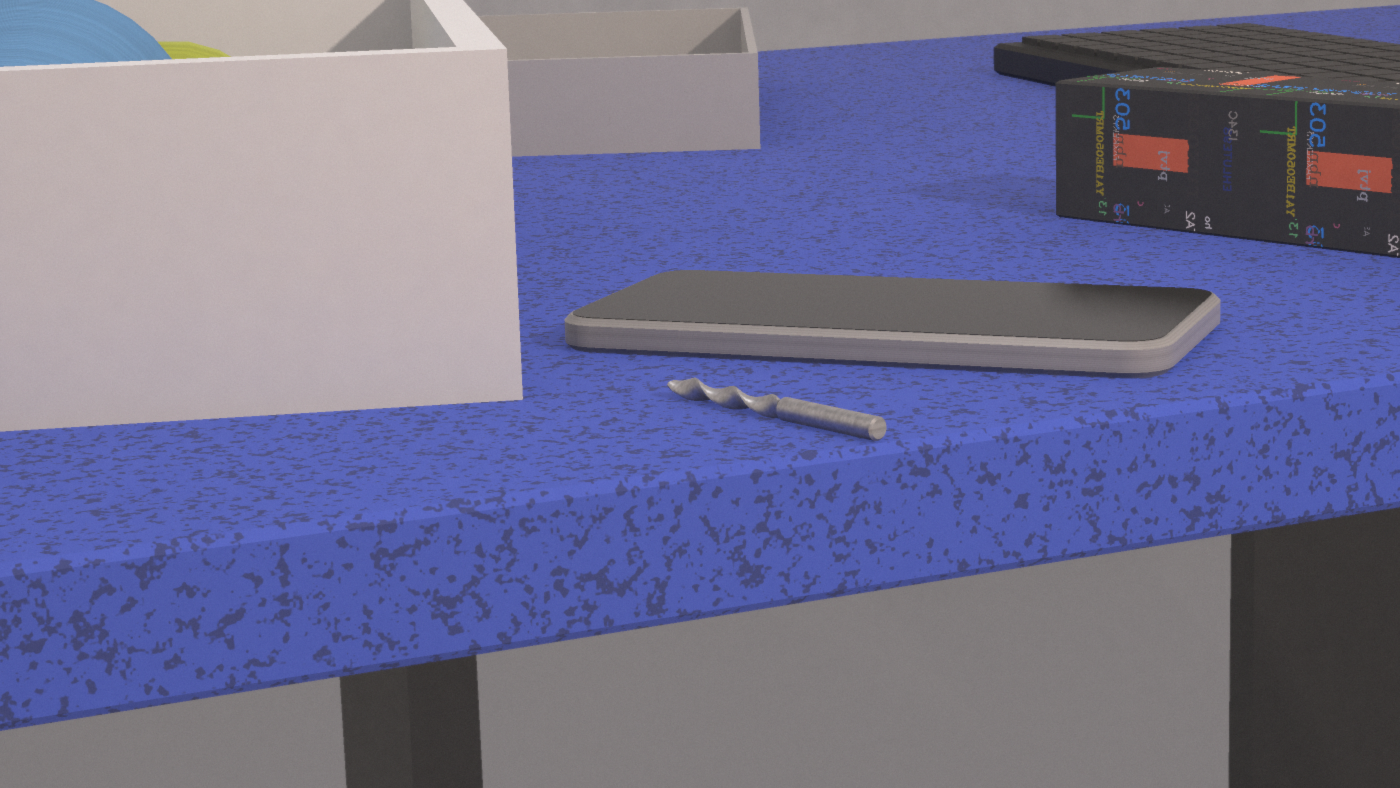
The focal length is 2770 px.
Between the phone at x=901, y=322 and the point at x=657, y=263, what's closest to the camera?
The closer one is the phone at x=901, y=322.
Could you estimate how far the point at x=1195, y=625 is from the camera?
Estimated at 352.4 centimeters.
So how far away from us is the point at x=1300, y=189 in this picture?
Around 75.1 centimeters.
